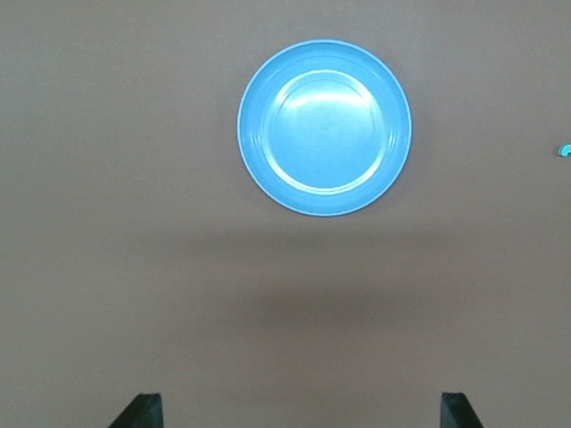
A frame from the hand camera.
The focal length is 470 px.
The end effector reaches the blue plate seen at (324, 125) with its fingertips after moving 0.0 centimeters to the right, 14.4 centimeters up and 40.2 centimeters forward.
